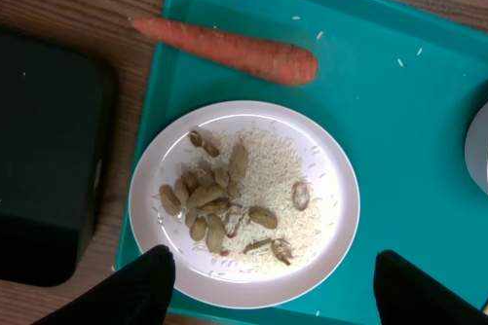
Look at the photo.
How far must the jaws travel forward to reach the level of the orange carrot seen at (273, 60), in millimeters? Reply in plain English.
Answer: In the pointing direction, the distance still to close between the jaws and the orange carrot seen at (273, 60) is 151 millimeters.
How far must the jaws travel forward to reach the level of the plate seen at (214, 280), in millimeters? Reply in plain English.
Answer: In the pointing direction, the distance still to close between the jaws and the plate seen at (214, 280) is 135 millimeters.
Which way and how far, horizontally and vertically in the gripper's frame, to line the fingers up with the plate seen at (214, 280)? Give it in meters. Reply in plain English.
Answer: In gripper coordinates, pointing the fingers straight at the plate seen at (214, 280) calls for a shift of 0.055 meters to the left and 0.161 meters down.
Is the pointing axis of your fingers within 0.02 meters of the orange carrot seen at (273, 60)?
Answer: no
